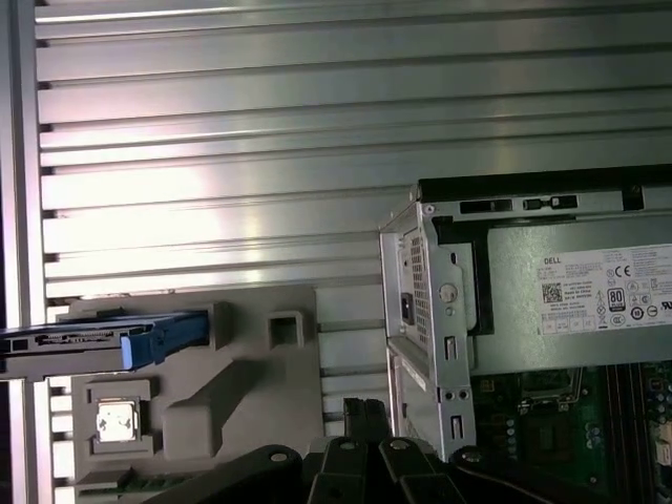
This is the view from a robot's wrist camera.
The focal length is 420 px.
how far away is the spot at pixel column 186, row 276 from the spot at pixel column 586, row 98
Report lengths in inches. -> 15.9
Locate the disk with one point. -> column 74, row 340
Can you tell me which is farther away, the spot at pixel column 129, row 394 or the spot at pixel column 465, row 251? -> spot at pixel column 129, row 394
